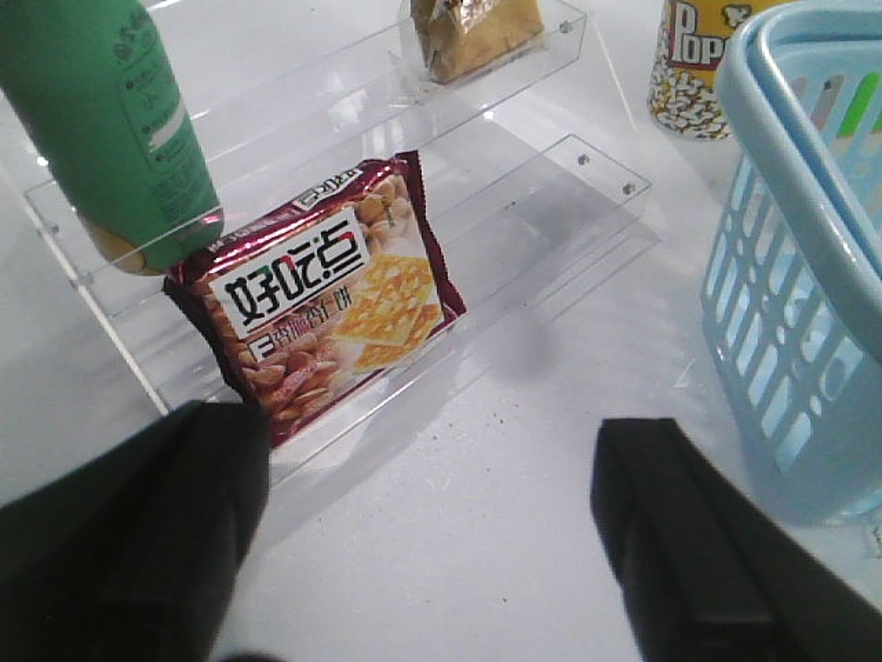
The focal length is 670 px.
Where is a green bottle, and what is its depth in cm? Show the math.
Location: (87, 79)
Edge pixels: (40, 151), (181, 99)
Size in the image = √((181 − 40)² + (151 − 99)²) = 150 px
True size ≈ 6.2 cm
Depth = focal length × true size / size in the image = 670 × 6.2 / 150 = 27.7 cm
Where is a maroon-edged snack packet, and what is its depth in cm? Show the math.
Location: (313, 297)
Edge pixels: (218, 361), (426, 220)
Size in the image = √((426 − 218)² + (361 − 220)²) = 251 px
True size ≈ 13.4 cm
Depth = focal length × true size / size in the image = 670 × 13.4 / 251 = 35.8 cm
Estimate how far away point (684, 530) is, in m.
0.083
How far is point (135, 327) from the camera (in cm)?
45.2
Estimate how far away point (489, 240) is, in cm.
49.3
